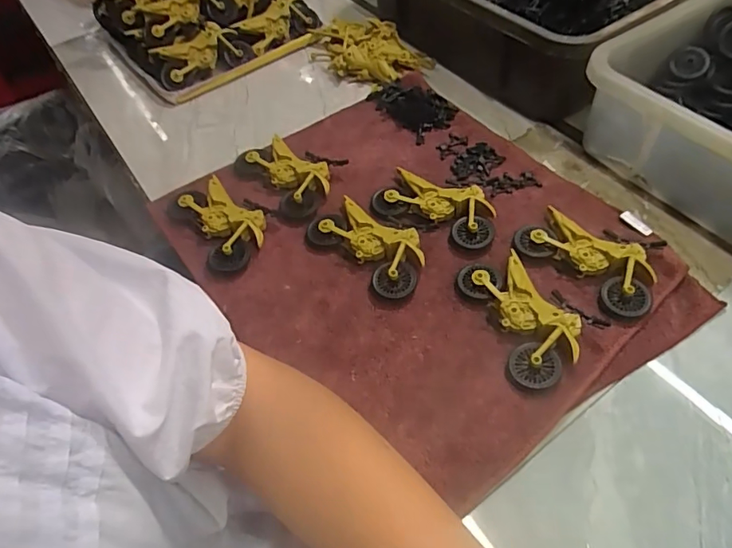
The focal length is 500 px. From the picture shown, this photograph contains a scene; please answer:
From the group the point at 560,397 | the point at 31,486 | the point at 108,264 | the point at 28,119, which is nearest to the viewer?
the point at 31,486

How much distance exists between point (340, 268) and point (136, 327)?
229mm

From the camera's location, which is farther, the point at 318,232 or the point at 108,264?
the point at 318,232

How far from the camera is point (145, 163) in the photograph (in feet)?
1.740

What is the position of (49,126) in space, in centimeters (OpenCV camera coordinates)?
(-48.8, -22.8, 76.7)

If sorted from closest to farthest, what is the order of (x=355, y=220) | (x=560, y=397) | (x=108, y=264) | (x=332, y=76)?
(x=108, y=264) → (x=560, y=397) → (x=355, y=220) → (x=332, y=76)

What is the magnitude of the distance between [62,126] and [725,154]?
84.4cm

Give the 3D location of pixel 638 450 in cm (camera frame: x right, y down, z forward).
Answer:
(18.6, 12.0, 34.0)

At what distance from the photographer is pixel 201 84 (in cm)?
60.0

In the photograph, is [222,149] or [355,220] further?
[222,149]

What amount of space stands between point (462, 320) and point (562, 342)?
0.076 metres

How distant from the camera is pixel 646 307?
0.384 meters

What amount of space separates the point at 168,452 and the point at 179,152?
1.325ft

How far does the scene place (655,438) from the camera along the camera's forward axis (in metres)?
0.344

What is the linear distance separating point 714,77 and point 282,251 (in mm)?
461

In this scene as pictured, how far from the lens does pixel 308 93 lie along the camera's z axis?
0.597 metres

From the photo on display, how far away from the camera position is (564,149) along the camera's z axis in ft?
1.704

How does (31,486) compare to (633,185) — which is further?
(633,185)

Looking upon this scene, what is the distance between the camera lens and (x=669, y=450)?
33.8 cm

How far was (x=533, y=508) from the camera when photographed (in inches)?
12.46

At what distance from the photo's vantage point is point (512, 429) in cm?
34.7

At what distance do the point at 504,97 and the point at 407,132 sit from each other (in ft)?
0.440

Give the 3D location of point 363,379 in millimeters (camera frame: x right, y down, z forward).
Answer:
(-2, 80, 377)
